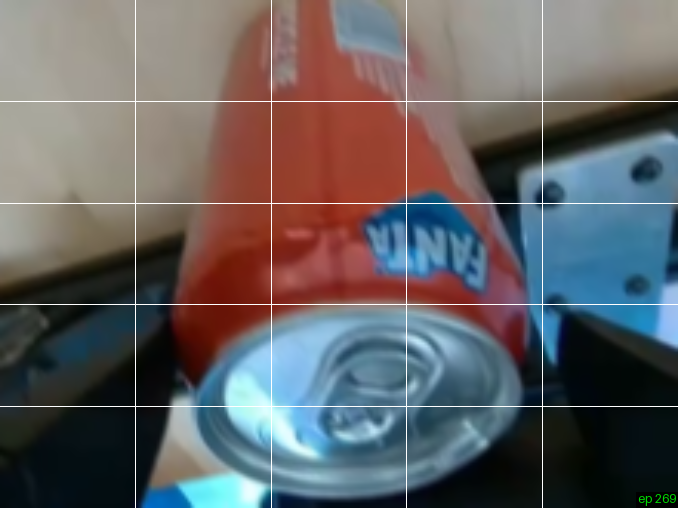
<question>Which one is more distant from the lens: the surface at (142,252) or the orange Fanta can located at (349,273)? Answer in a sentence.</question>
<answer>Of the pair the surface at (142,252) and the orange Fanta can located at (349,273), the one farther out is the surface at (142,252).</answer>
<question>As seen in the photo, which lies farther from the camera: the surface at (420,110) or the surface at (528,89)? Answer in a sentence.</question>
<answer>Of the two, the surface at (420,110) and the surface at (528,89), the farther is the surface at (528,89).</answer>
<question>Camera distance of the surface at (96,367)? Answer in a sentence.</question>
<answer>The surface at (96,367) has a depth from the camera of 0.08 m.</answer>
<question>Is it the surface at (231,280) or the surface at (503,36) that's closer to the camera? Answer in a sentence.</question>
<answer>Between the surface at (503,36) and the surface at (231,280), the nearer to the camera turns out to be the surface at (231,280).</answer>
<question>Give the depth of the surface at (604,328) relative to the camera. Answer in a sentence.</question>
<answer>Along the camera's viewing axis, the surface at (604,328) is 0.10 m out.</answer>
